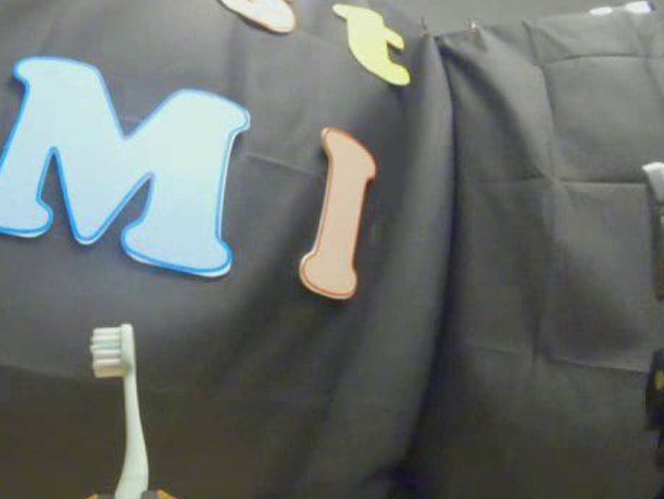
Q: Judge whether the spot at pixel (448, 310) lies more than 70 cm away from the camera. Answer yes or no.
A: Yes.
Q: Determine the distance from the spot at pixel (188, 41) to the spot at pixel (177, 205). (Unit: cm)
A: About 38.1 cm.
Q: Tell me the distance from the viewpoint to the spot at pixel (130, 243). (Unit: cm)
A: About 66.1 cm.
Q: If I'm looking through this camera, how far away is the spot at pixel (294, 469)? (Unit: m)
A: About 0.837 m.
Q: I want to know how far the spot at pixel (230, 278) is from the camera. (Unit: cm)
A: About 78.4 cm.
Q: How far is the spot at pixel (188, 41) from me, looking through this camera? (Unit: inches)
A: About 31.1 in.
